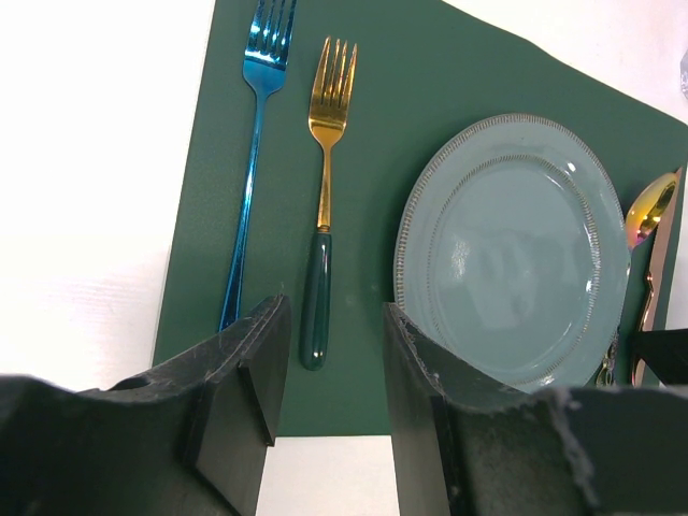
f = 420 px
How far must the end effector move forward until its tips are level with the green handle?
0.059 meters
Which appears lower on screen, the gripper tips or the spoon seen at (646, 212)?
the gripper tips
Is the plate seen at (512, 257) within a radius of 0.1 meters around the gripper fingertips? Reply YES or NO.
NO
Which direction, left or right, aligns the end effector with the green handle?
left
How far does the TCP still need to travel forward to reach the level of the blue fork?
0.156 meters
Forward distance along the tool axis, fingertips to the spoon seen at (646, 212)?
0.180 meters
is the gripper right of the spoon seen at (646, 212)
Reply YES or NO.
NO
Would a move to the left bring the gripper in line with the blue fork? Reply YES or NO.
YES
